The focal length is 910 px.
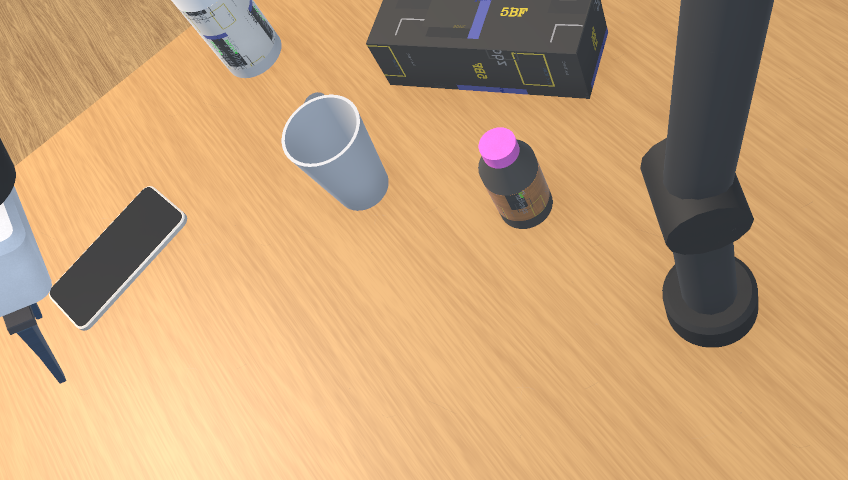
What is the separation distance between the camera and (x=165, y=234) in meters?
0.907

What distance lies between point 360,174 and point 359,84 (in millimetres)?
161

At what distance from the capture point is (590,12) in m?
0.791

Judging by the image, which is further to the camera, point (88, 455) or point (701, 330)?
point (88, 455)

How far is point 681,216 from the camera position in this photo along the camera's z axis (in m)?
0.524

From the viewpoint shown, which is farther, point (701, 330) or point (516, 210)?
point (516, 210)

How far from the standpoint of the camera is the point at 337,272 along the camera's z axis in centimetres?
83.1

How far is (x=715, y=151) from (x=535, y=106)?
0.374m

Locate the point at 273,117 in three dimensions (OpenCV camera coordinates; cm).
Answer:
(-15.6, -12.7, 94.3)

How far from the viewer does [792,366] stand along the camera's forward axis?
665 millimetres

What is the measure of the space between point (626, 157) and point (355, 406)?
315 mm

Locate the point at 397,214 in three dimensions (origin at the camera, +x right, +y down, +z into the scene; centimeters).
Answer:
(-2.4, -2.3, 83.8)

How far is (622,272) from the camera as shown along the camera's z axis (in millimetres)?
741

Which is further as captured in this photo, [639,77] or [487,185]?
[639,77]

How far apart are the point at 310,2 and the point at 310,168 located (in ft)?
1.012

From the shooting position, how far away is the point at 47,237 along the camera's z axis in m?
0.971

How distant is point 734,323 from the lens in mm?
659

